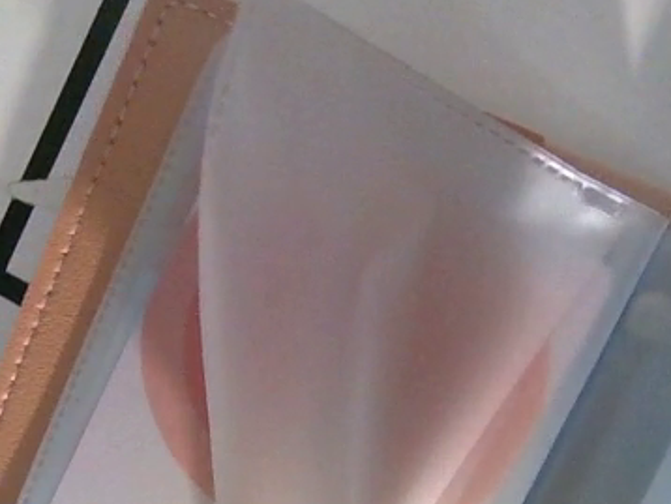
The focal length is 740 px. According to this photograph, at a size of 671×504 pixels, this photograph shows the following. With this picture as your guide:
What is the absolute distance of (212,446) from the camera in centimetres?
10.6

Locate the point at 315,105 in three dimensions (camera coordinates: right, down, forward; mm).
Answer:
(-3, -21, 108)

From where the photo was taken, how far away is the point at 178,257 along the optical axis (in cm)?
10.9

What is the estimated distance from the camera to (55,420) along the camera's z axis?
0.111 m

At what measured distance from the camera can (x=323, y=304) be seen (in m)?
0.106

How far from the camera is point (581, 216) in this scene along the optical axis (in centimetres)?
10.6

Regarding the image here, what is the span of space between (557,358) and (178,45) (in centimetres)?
7.1

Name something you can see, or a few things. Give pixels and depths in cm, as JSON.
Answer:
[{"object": "card holder", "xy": [62, 310], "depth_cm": 11.0}]

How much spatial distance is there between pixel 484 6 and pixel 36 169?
0.071m

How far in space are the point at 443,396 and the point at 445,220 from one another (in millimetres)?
25

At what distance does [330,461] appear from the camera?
0.338 ft

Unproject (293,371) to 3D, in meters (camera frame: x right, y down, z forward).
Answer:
(-0.006, 0.017, 0.104)

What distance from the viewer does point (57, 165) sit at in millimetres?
113

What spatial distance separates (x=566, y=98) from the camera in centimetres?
10.8
